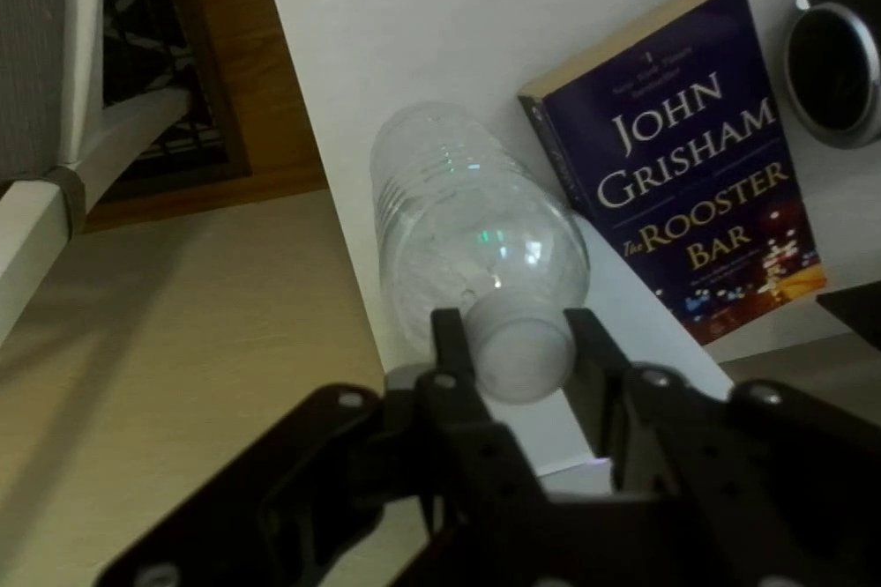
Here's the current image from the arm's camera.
The breadth of the dark blue book is about 10.5 cm.
Between the dark blue book and the bottle, the one that lies farther from the camera is the dark blue book.
A string stretched from the dark blue book @ (687,164) to the bottle @ (474,217) would measure 19.6 cm.
